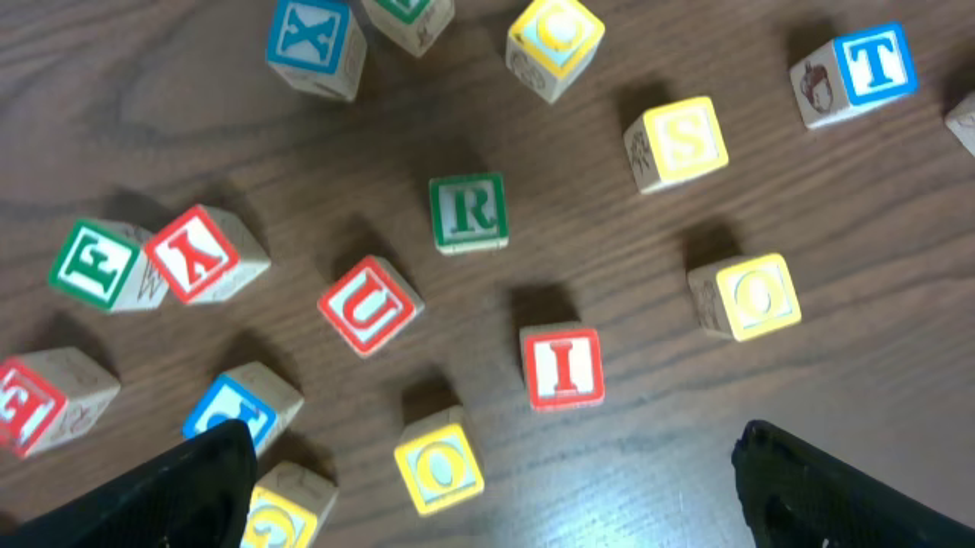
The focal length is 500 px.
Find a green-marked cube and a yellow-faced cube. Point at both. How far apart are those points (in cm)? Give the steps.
Green-marked cube: at (465, 197), depth ≈ 20.1 cm
Yellow-faced cube: at (672, 139), depth ≈ 20.2 cm
Gap across the image ≈ 8.8 cm
Depth gap = 20.2 − 20.1 = 0.1 cm
Total distance = √(gap across the image² + depth gap²) = √(8.8² + 0.1²) = 8.8 cm
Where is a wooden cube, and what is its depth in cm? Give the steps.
Location: (58, 390)
Edge pixels: (46, 351), (66, 442)
Span in the image = √((66 − 46)² + (442 − 351)²) = 93 px
Physical span ≈ 4.0 cm
Distance = focal length × physical span / span in the image = 500 × 4.0 / 93 = 21.5 cm
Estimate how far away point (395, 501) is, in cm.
22.9
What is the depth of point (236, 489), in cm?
9.2
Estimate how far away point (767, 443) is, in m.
0.083
